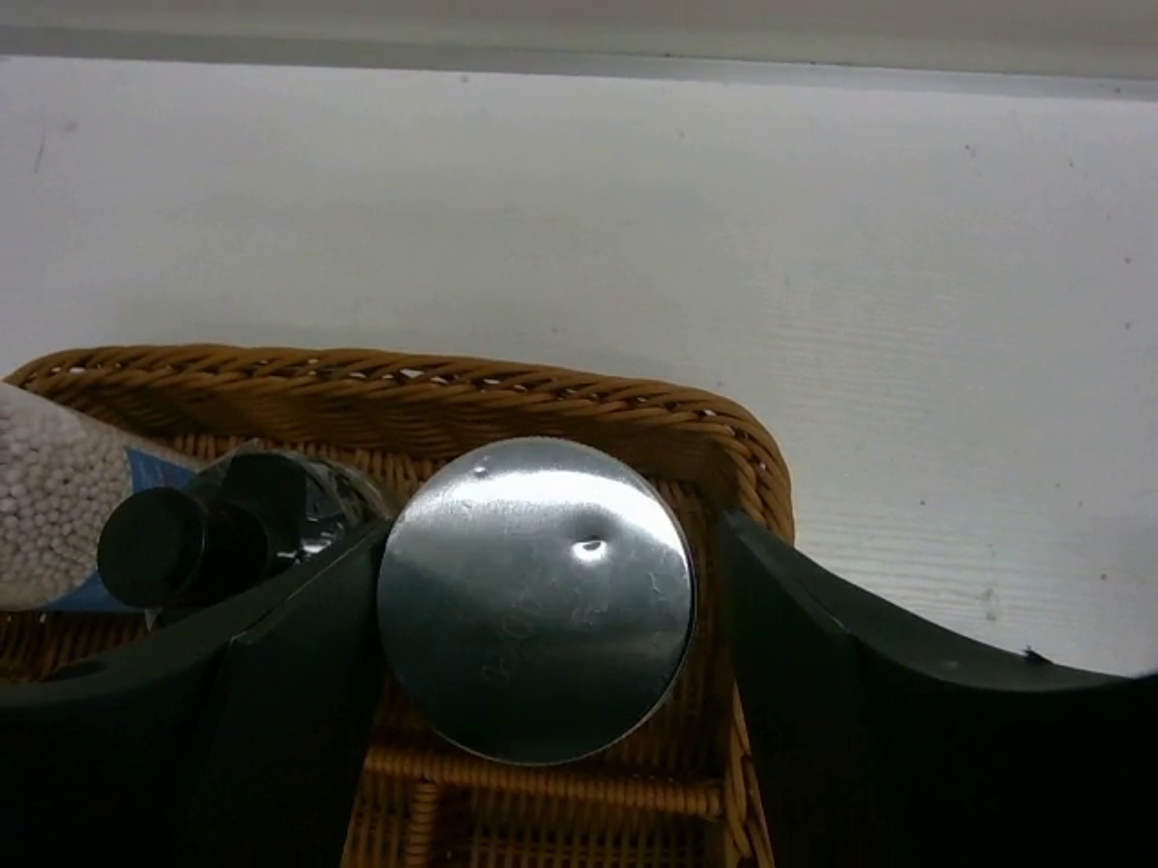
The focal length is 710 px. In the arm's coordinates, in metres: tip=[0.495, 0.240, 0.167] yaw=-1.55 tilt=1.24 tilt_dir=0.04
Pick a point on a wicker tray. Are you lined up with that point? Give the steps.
Wicker tray: at (670, 796)
Where the gripper would land if lowered vertically: (558, 532)
Offset right in the image ~ 0.022 m
Offset up in the image ~ -0.058 m
Image right, in the arm's axes = (cos(yaw), sin(yaw)) = (cos(-1.55), sin(-1.55)) = (0.021, -1.000)
Image up, in the arm's axes = (-sin(yaw), cos(yaw)) = (1.000, 0.021)
Move = offset right * image right + offset up * image up = 0.022 * (0.021, -1.000) + (-0.058) * (1.000, 0.021) = (-0.058, -0.023) m
New position = tip + move = (0.495, 0.240) + (-0.058, -0.023) = (0.437, 0.217) m
Distance to move = sqrt((-0.058)**2 + (-0.023)**2) = 0.062 m
Lined up (within 0.02 m)? 0.062 >= 0.02, so no
